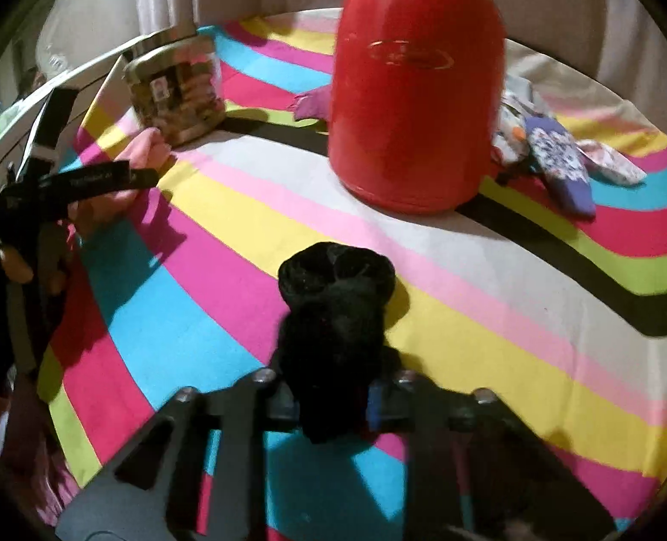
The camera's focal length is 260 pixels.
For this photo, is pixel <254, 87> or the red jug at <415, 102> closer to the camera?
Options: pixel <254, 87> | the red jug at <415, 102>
the red jug at <415, 102>

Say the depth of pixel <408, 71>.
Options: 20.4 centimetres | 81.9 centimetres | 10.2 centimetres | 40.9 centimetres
10.2 centimetres

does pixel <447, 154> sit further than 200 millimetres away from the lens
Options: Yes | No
No

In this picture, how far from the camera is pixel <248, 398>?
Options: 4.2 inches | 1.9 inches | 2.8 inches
2.8 inches

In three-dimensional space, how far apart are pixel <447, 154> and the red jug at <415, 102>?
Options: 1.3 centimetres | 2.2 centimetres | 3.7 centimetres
3.7 centimetres

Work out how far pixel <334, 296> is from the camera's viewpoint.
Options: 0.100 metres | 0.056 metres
0.100 metres

